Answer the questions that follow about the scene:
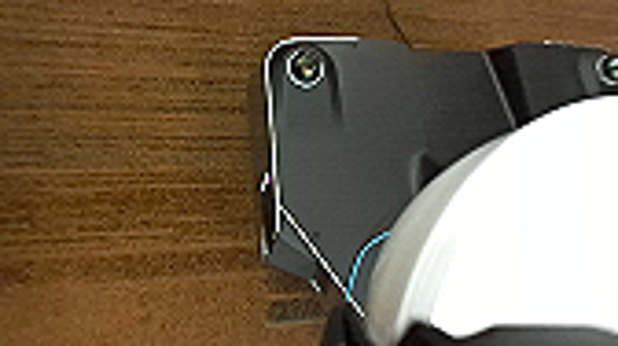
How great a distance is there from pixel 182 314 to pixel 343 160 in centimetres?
48.8

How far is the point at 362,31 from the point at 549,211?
765 mm

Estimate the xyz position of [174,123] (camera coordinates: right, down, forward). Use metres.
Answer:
(-0.283, -0.105, 0.704)

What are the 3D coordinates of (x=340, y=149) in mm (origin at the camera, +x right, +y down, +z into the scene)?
(43, -33, 457)

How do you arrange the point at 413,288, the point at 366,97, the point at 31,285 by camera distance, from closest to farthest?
the point at 413,288, the point at 366,97, the point at 31,285

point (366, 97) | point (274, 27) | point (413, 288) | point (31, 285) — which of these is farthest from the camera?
point (274, 27)

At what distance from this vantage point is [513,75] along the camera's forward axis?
1.907 ft

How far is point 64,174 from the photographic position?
0.643 m

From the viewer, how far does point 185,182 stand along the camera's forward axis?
69.9 centimetres

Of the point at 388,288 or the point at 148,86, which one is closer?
the point at 388,288

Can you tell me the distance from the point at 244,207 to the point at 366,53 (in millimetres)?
399

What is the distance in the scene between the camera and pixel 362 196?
0.445 m

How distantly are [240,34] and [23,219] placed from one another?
1.856 ft

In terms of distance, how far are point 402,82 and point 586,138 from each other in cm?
41.0

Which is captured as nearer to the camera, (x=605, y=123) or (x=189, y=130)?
(x=605, y=123)

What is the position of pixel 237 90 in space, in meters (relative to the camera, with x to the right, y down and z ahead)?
(-0.156, -0.180, 0.725)

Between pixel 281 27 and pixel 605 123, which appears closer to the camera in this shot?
pixel 605 123

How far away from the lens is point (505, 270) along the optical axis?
0.130 m

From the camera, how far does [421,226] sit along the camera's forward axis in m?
0.123

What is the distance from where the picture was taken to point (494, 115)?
548 millimetres

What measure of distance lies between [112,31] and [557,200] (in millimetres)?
812

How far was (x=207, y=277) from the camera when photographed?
27.39 inches

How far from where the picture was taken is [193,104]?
0.709 m
